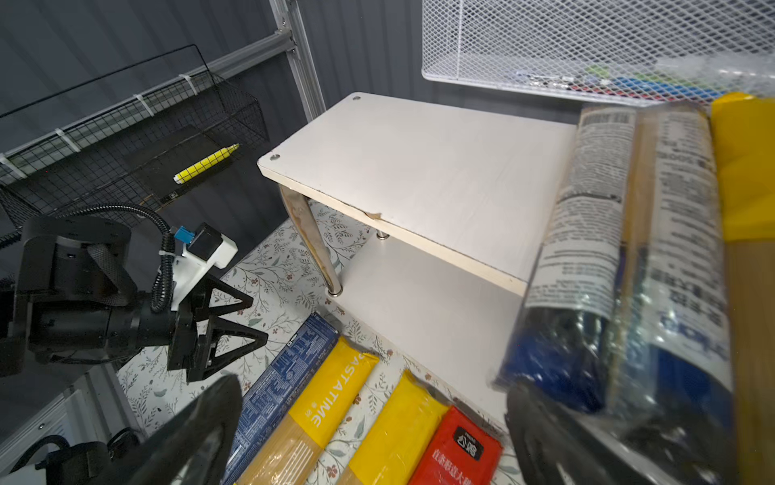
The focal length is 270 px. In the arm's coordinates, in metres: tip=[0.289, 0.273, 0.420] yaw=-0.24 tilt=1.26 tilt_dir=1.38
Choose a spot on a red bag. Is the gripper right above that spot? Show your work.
Red bag: pixel (461, 457)
Where the gripper would land: (389, 433)
Error right in the picture ≈ 0.066 m
Error up in the picture ≈ 0.033 m, after correcting for the viewing angle (in raw pixels, the point is below the landing spot)
Picture right, in the arm's axes = (cos(yaw), sin(yaw)) = (cos(-0.24), sin(-0.24)) = (0.971, -0.238)
Picture up, in the arm's axes = (-sin(yaw), cos(yaw)) = (0.238, 0.971)
Move = error right × picture right + error up × picture up = 0.066 × (0.971, -0.238) + 0.033 × (0.238, 0.971) = (0.072, 0.016) m
Target = tip + move = (0.289, 0.273) + (0.072, 0.016) = (0.361, 0.289) m
Distance to move = √(0.072² + 0.016²) = 0.074 m
Lined up (within 0.02 m)? 0.074 ≥ 0.02, so no
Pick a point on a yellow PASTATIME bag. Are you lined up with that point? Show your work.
Yellow PASTATIME bag: pixel (388, 453)
Where the gripper would land: (389, 433)
Error right in the picture ≈ -0.034 m
Error up in the picture ≈ 0.040 m, after correcting for the viewing angle (in raw pixels, the point is below the landing spot)
Picture right, in the arm's axes = (cos(yaw), sin(yaw)) = (cos(-0.24), sin(-0.24)) = (0.971, -0.238)
Picture up, in the arm's axes = (-sin(yaw), cos(yaw)) = (0.238, 0.971)
Move = error right × picture right + error up × picture up = -0.034 × (0.971, -0.238) + 0.040 × (0.238, 0.971) = (-0.023, 0.047) m
Target = tip + move = (0.289, 0.273) + (-0.023, 0.047) = (0.266, 0.320) m
Distance to move = √((-0.023)² + 0.047²) = 0.052 m
Lined up (within 0.02 m)? 0.052 ≥ 0.02, so no
